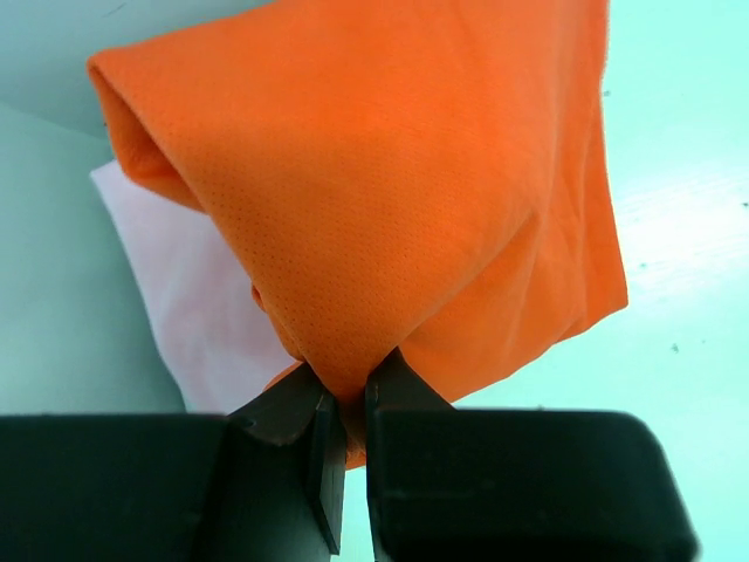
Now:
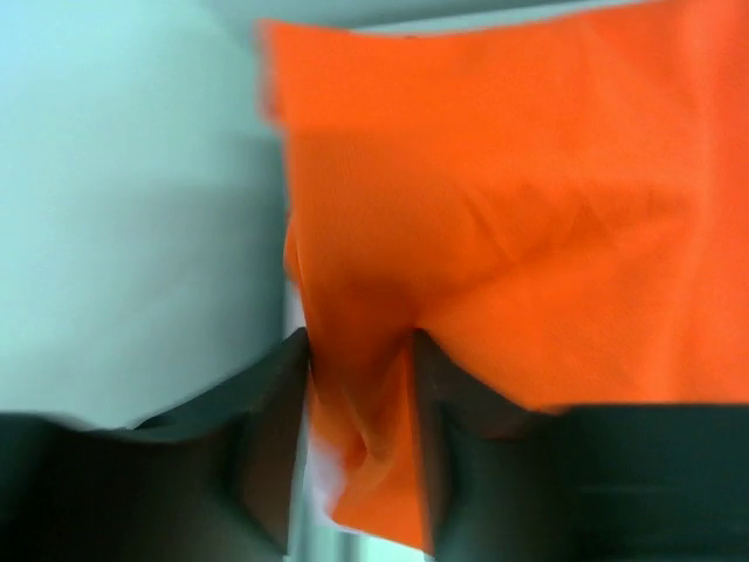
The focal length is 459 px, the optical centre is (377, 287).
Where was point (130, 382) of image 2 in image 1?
[41, 388]
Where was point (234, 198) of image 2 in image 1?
[87, 244]
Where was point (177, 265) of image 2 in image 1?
[53, 302]
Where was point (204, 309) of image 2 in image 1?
[87, 329]
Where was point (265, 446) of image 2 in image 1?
on the gripper
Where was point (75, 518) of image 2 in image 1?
on the gripper
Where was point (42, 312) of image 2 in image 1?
out of view
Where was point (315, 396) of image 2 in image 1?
moved
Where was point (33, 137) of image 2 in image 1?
out of view
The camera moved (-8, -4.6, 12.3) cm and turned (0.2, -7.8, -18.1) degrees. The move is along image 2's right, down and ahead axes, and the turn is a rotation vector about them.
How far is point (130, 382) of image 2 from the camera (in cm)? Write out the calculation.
In image 1: (41, 388)
Lens distortion: small
Without the rotation = (41, 388) rotated by (-0.2, 7.8, 18.1) degrees = (115, 290)
Parallax in y = 290 − 382 = -92 px
Pixels from centre = 290 − 287 = 3 px
Depth = (focal length × move down − pixels from centre × move ahead) ÷ parallax = (459 × (-4.6) − 3 × 12.3) ÷ (-92) = (-2111.4 − 36.9) ÷ (-92) = -2148.3 ÷ (-92) = 23.4 cm
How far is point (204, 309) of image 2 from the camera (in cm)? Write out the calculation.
In image 1: (87, 329)
Lens distortion: small
Without the rotation = (87, 329) rotated by (-0.2, 7.8, 18.1) degrees = (168, 251)
Parallax in y = 251 − 309 = -58 px
Pixels from centre = 251 − 287 = -36 px
Depth = (focal length × move down − pixels from centre × move ahead) ÷ parallax = (459 × (-4.6) − (-36) × 12.3) ÷ (-58) = (-2111.4 − (-442.8)) ÷ (-58) = -1668.6 ÷ (-58) = 28.8 cm
